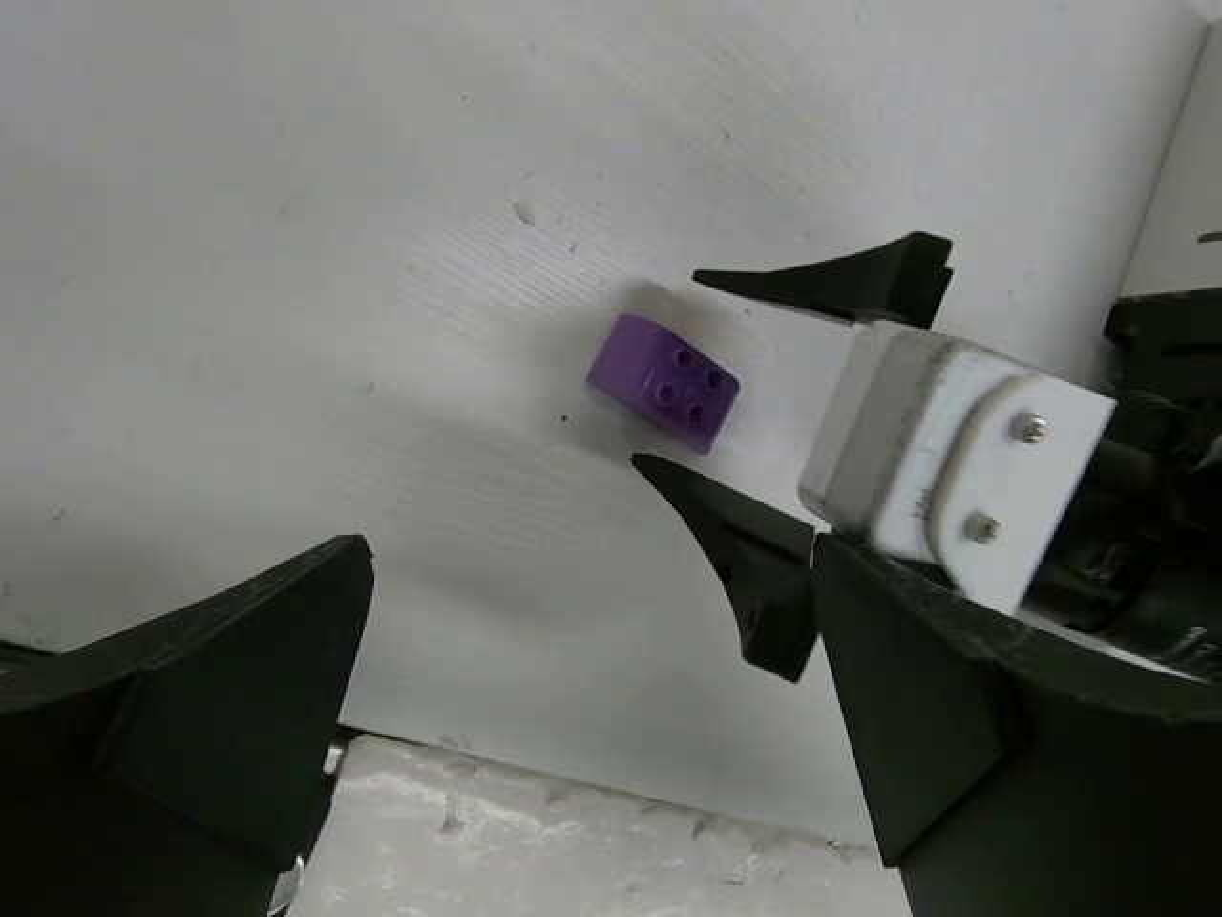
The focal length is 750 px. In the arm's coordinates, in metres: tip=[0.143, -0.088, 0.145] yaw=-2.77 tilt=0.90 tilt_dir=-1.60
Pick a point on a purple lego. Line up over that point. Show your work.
Purple lego: at (646, 367)
Going straight down, the gripper lands at: (432, 486)
Gap right in the picture ~ 0.078 m
Gap up in the picture ~ 0.044 m
Picture right, in the arm's axes = (cos(yaw), sin(yaw)) = (cos(-2.77), sin(-2.77)) = (-0.932, -0.363)
Picture up, in the arm's axes = (-sin(yaw), cos(yaw)) = (0.363, -0.932)
Move = gap right * picture right + gap up * picture up = 0.078 * (-0.932, -0.363) + 0.044 * (0.363, -0.932) = (-0.057, -0.069) m
New position = tip + move = (0.143, -0.088) + (-0.057, -0.069) = (0.086, -0.157) m
Distance to move = sqrt((-0.057)**2 + (-0.069)**2) = 0.089 m
Lined up to begin with (within 0.02 m)? 0.089 >= 0.02, so no
